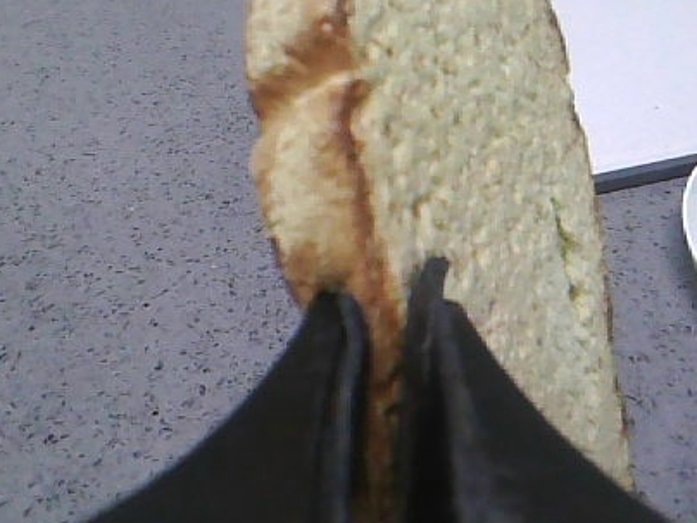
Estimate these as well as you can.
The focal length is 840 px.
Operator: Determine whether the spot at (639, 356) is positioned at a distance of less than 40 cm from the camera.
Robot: yes
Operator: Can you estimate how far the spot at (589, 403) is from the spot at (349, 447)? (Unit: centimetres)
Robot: 8.2
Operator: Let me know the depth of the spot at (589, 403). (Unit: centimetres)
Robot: 16.0
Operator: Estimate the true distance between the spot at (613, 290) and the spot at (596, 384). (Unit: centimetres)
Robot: 17.1
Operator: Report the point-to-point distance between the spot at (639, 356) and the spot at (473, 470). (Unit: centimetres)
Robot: 24.2
